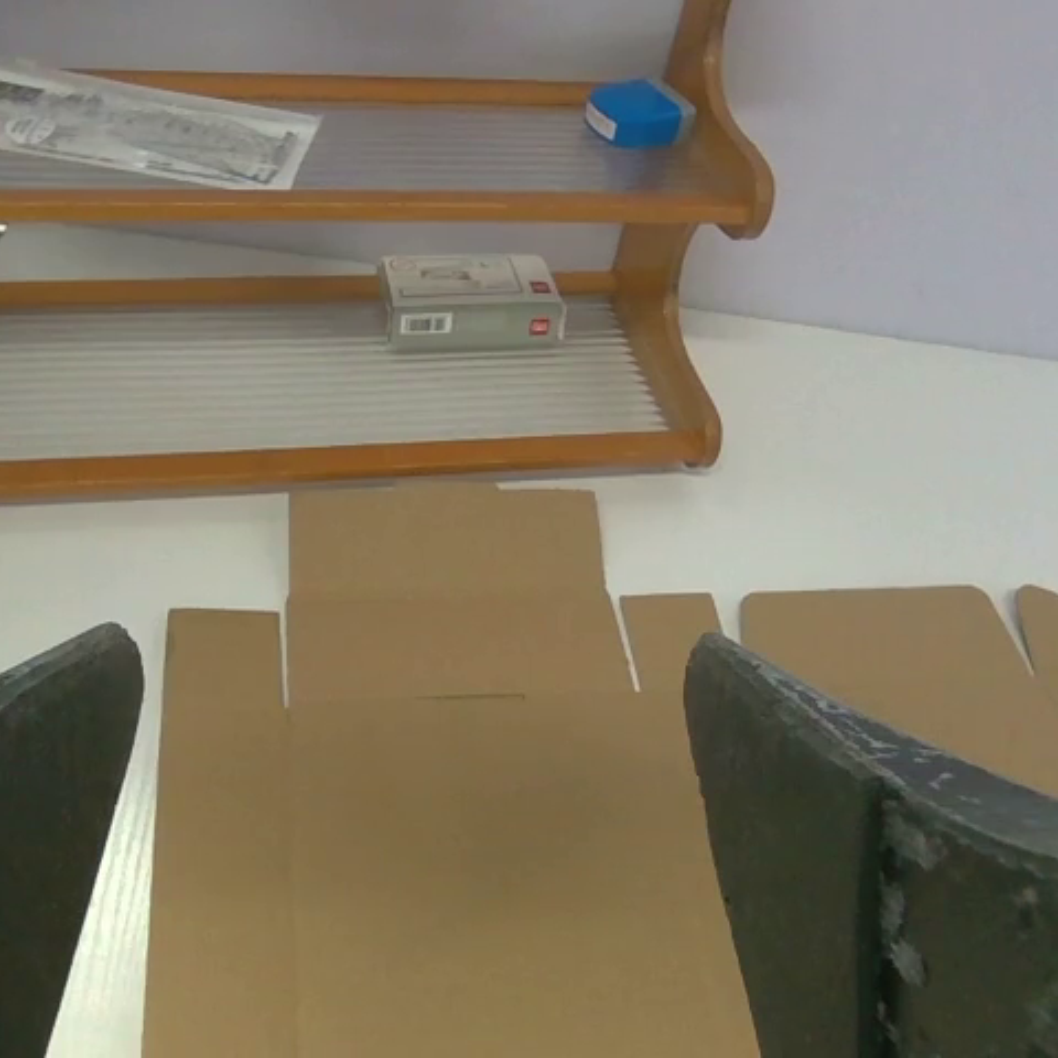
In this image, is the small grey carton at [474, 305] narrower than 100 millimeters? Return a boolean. True
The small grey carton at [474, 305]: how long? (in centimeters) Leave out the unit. 11.2
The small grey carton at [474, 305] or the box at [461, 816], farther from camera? small grey carton
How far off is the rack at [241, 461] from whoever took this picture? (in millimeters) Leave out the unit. 522
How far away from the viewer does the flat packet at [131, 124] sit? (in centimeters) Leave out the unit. 48.2
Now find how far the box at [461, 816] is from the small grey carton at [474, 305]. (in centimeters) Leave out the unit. 31.4
